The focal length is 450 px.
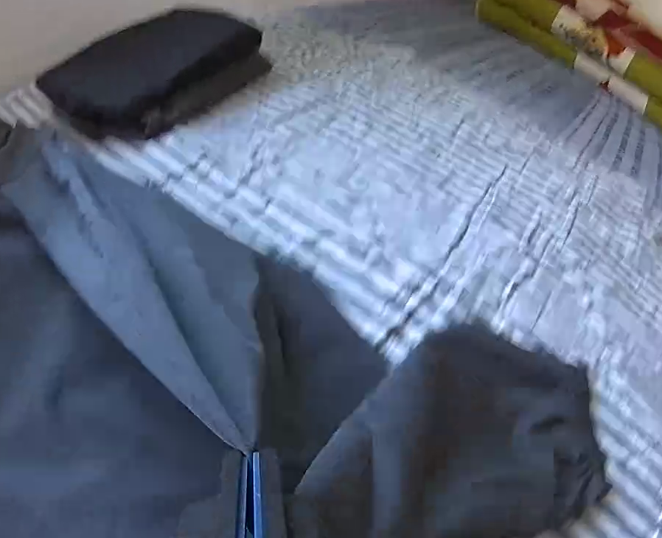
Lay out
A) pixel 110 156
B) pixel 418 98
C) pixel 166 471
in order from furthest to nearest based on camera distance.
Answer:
pixel 418 98 → pixel 110 156 → pixel 166 471

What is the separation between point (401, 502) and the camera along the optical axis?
22.6cm

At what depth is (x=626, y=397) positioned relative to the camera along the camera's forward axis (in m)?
0.344

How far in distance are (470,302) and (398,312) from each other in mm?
70

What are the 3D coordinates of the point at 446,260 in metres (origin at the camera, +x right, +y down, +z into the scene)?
(0.106, -0.010, 0.411)

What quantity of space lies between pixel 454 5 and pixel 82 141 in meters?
1.297

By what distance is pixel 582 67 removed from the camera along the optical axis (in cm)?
104.2

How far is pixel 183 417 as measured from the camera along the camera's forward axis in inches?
10.31

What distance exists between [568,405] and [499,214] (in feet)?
0.779

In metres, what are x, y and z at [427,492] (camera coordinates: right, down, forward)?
(0.060, 0.125, 0.237)

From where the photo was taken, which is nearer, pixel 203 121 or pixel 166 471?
pixel 166 471

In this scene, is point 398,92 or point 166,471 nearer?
point 166,471

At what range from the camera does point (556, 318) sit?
39.0 cm

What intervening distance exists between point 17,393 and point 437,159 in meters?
0.491

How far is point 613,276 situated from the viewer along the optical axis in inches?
17.87

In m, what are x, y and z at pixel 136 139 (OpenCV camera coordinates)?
(-0.215, -0.155, 0.476)

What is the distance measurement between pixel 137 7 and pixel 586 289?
814 millimetres

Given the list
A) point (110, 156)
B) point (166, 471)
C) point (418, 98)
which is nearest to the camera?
point (166, 471)

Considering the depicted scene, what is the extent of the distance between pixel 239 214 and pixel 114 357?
0.184 m

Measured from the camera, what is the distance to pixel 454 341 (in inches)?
12.61

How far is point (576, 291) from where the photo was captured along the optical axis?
16.54 inches

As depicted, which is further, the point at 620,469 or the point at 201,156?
the point at 201,156

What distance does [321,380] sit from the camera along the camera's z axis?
296 mm
